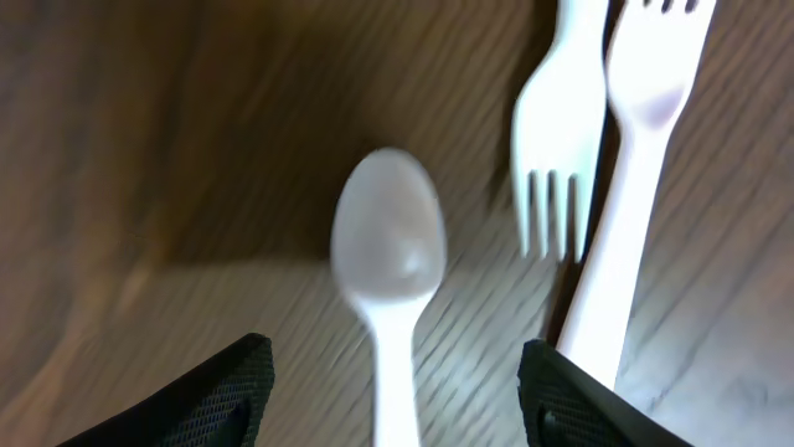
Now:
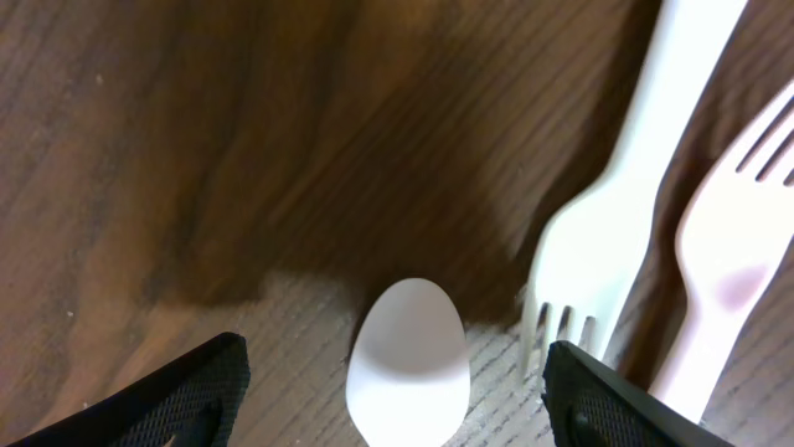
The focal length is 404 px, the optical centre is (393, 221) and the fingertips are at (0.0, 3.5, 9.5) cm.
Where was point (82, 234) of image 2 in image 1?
[64, 163]
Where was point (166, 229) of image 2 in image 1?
[147, 142]
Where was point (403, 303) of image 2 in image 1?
[375, 178]
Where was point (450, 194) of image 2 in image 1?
[404, 65]
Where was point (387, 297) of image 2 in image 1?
[359, 173]
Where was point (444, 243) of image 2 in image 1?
[405, 113]
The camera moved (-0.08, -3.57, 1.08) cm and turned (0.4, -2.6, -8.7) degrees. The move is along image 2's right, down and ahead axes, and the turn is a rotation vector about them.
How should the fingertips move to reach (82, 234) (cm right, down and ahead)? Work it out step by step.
Same point in image 1: (64, 163)
Lens distortion: small
Corrected for the turn = (64, 163) rotated by (-0.4, 2.6, 8.7) degrees = (105, 122)
Shift in y = 122 − 234 = -112 px
Pixels from centre = 122 − 221 = -99 px
Depth = (focal length × move down − pixels from centre × move ahead) / shift = (404 × (-3.57) − (-99) × 1.08) / (-112) = (-1442.28 − (-106.92)) / (-112) = -1335.36 / (-112) = 11.9 cm
Right of the camera = (x − centre x) × depth / focal length = (82 − 393) × 11.9 / 404 = -9.2 cm
Down from the camera = (y − centre y) × depth / focal length = (234 − 221) × 11.9 / 404 = 0.4 cm
From the fingertips = (right, down, depth) − fingertips = (-9.2, 0.4, 11.9) − (0.0, 3.5, 9.5) = (-9.2, -3.1, 2.4) cm
Is that point where the fingertips would close? no
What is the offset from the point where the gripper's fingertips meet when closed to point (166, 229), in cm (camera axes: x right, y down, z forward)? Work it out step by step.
Same point in image 1: (147, 142)
Lens distortion: small
Corrected for the turn = (147, 142) rotated by (-0.4, 2.6, 8.7) degrees = (186, 113)
Shift in y = 113 − 229 = -116 px
Pixels from centre = 113 − 221 = -108 px
Depth = (focal length × move down − pixels from centre × move ahead) / shift = (404 × (-3.57) − (-108) × 1.08) / (-116) = (-1442.28 − (-116.64)) / (-116) = -1325.64 / (-116) = 11.4 cm
Right of the camera = (x − centre x) × depth / focal length = (166 − 393) × 11.4 / 404 = -6.4 cm
Down from the camera = (y − centre y) × depth / focal length = (229 − 221) × 11.4 / 404 = 0.2 cm
From the fingertips = (right, down, depth) − fingertips = (-6.4, 0.2, 11.4) − (0.0, 3.5, 9.5) = (-6.4, -3.3, 1.9) cm
Is that point where the fingertips would close? no
